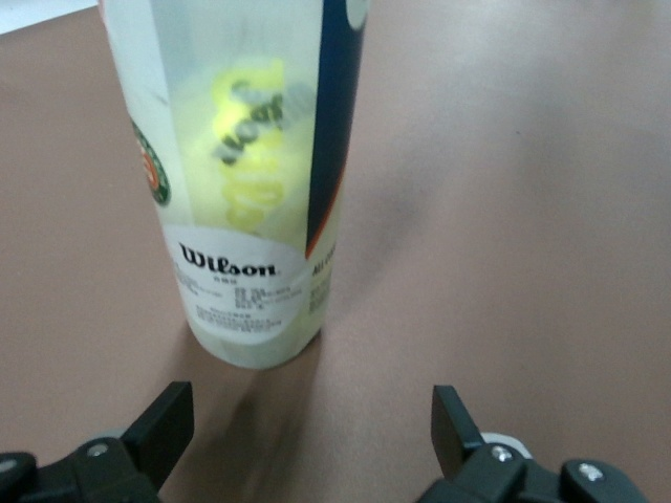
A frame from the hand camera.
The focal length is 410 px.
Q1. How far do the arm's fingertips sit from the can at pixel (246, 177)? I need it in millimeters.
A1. Around 98 millimeters.

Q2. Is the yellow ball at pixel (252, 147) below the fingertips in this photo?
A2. No.

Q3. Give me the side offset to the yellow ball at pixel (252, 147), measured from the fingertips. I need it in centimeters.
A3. 1.4 centimeters to the left.

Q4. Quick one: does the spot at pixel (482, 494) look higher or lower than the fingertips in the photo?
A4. Lower.

